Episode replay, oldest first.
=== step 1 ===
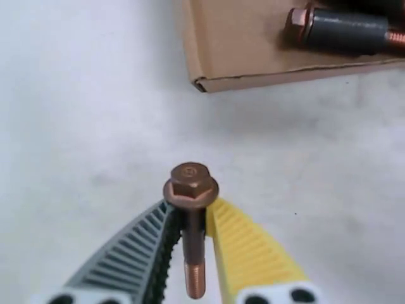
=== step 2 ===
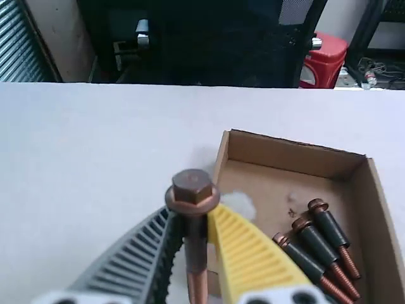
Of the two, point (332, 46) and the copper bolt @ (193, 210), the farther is point (332, 46).
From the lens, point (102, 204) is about 0.288 metres away.
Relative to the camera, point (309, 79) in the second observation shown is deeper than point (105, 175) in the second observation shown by 1.111 metres.
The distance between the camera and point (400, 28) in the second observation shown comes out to 1.994 metres.
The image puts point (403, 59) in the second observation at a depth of 2.140 metres.
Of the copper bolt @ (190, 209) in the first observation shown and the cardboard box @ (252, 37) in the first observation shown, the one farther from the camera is the cardboard box.
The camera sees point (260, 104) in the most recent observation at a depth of 0.448 metres.
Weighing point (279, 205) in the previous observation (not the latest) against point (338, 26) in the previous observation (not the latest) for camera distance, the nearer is point (338, 26) in the previous observation (not the latest).
